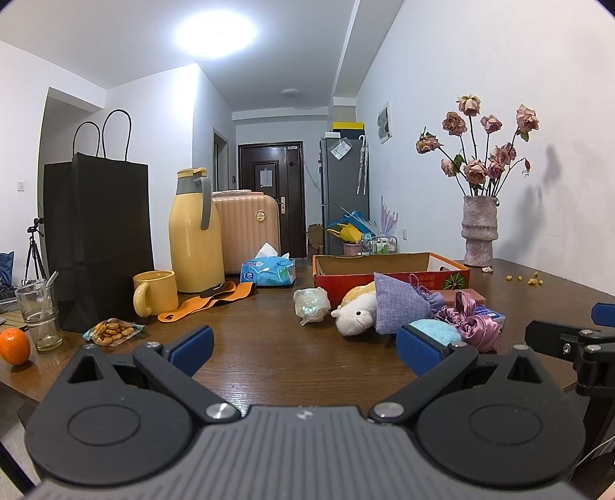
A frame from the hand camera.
If a sensor reports each object's distance from the lens in meters, which reading would be higher, the yellow jug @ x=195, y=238 or the light blue soft plush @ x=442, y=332?
Answer: the yellow jug
A vertical line sweeps across the photo from right to left. Which does it reach last, the blue tissue pack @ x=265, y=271 or the light blue soft plush?
Answer: the blue tissue pack
If the image centre were the origin and the x-axis pointed right, would the yellow jug's x value be negative or positive?
Answer: negative
Suppose someone pokes the yellow jug so it slides left in the picture; does it go away from the centre or toward the centre of the frame?
Answer: away from the centre
Imagine looking back at the camera from the far side of the scene. Would the light blue soft plush be on your left or right compared to the blue tissue pack?
Answer: left
If something struck the cardboard box @ x=453, y=276 on its right as seen in the photo, would the cardboard box @ x=453, y=276 move toward the middle or the edge of the frame?
Answer: the middle
